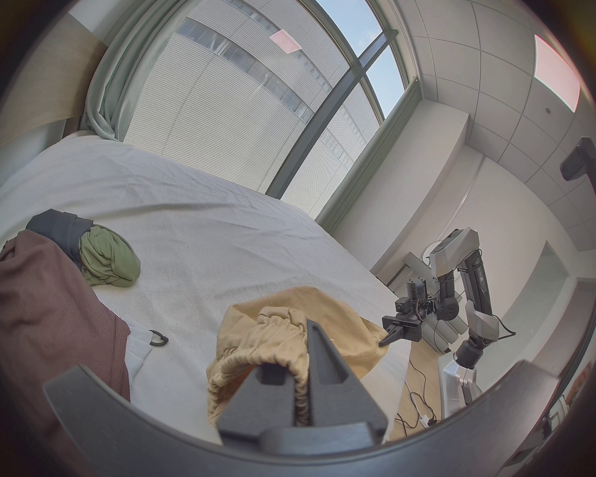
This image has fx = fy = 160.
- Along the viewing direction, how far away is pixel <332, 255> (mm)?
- 962 mm
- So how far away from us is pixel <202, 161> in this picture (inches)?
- 41 in
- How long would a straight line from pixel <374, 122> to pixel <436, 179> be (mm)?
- 1094 mm
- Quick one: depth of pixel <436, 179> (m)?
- 1.58 m
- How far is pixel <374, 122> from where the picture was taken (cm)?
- 169 cm
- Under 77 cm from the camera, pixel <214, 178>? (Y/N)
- N
